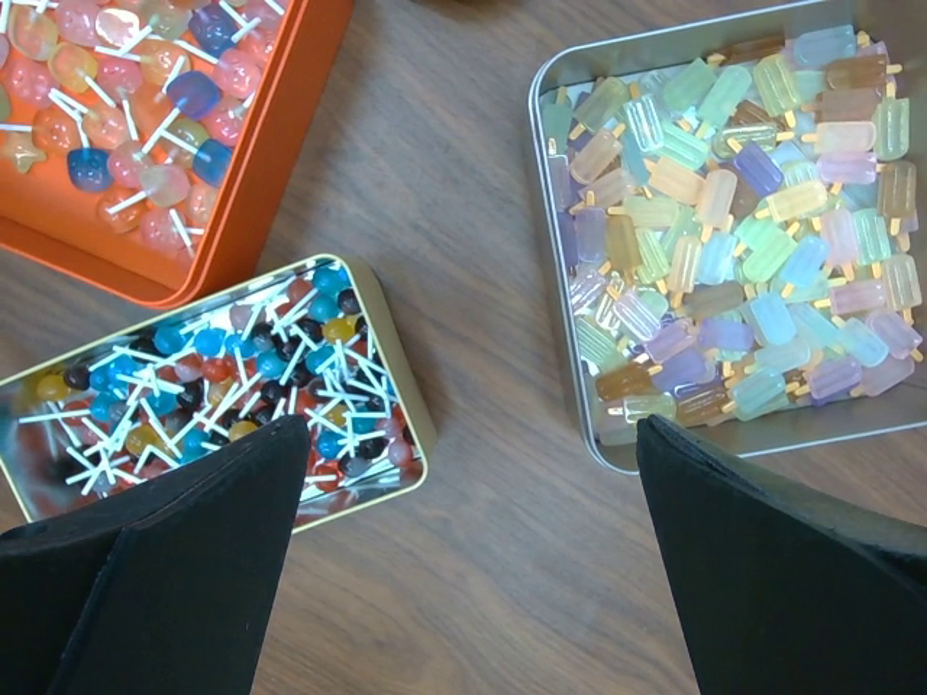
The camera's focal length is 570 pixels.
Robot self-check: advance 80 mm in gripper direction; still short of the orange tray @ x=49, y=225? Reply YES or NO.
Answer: YES
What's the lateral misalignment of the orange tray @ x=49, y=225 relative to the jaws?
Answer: The horizontal offset in the image from the tool tip to the orange tray @ x=49, y=225 is 222 mm left.
